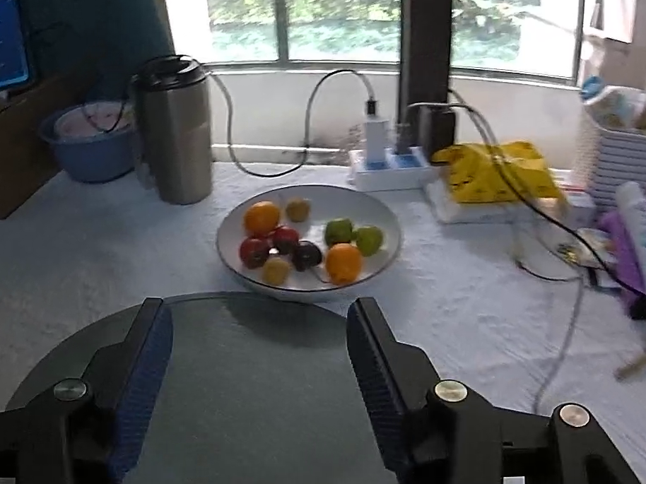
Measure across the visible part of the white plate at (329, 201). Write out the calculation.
True size ≈ 17.6 cm
Opposite edges: (221, 258), (398, 223)
Size in pixels = √((398 − 221)² + (258 − 223)²) = 180 px
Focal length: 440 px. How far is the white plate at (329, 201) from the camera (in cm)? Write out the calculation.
Depth = focal length × true size ÷ size in pixels = 440 × 17.6 ÷ 180 = 43.0 cm
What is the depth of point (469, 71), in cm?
187.1
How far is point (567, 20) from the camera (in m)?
1.64
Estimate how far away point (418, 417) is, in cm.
7.3
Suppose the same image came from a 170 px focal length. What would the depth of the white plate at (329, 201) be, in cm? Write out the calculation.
Depth = focal length × true size ÷ size in pixels = 170 × 17.6 ÷ 180 = 16.6 cm
